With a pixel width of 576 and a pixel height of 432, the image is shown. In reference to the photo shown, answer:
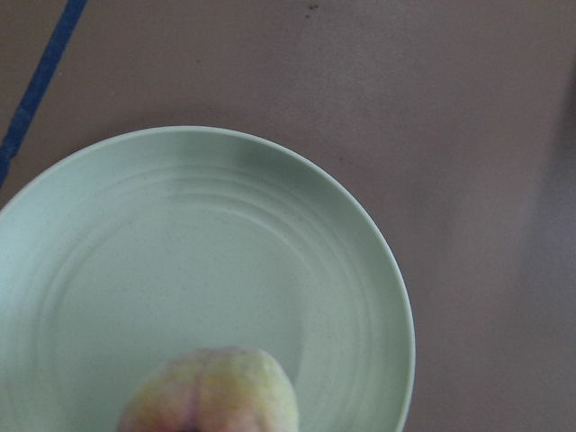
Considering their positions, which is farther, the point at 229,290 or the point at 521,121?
the point at 521,121

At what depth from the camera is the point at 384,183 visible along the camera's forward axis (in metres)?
0.245

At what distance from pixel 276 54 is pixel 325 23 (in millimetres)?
35

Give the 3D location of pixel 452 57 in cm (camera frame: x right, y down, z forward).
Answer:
(9.9, -9.5, 25.2)

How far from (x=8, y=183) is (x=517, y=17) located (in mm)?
315

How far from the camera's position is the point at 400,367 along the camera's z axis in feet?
0.723

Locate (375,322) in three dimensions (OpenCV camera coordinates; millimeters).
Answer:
(47, 59, 226)

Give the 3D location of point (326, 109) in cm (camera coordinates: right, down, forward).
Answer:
(2.2, -6.2, 24.4)

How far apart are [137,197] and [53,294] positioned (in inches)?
2.64

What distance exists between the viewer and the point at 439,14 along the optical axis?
9.94 inches

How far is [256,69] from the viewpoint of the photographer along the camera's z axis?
24.2 centimetres

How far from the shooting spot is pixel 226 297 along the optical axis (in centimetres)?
22.9

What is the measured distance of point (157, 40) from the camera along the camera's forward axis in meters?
0.239

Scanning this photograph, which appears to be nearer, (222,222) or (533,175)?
(222,222)

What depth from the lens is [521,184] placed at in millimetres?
252

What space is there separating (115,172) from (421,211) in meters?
0.172

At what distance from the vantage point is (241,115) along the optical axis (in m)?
0.240

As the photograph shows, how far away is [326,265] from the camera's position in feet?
0.756

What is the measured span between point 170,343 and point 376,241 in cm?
12.4

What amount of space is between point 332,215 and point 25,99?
18.2cm
